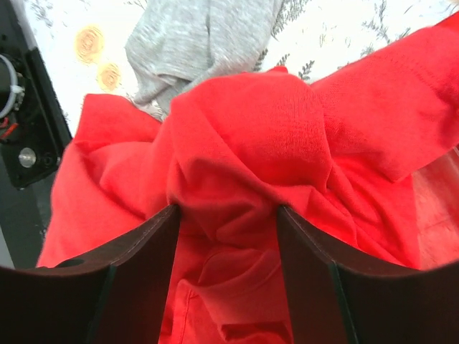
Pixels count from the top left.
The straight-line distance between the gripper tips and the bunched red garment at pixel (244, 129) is 4.4cm.
